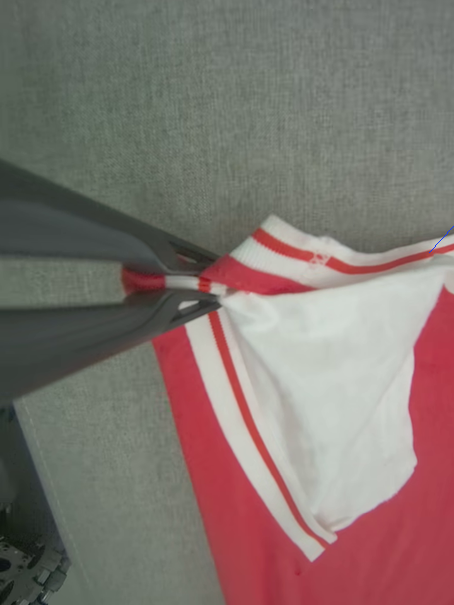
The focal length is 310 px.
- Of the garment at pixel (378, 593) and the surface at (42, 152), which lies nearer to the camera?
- the surface at (42, 152)
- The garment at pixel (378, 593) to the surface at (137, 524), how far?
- ~15.5 cm
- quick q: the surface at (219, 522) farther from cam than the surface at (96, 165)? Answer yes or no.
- yes
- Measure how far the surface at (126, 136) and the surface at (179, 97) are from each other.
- ~2.5 cm
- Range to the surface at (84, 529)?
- ~16.4 cm
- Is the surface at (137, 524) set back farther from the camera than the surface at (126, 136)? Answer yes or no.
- yes
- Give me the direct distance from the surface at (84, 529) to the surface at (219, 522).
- ~6.8 cm
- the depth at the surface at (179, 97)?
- ~10.7 cm
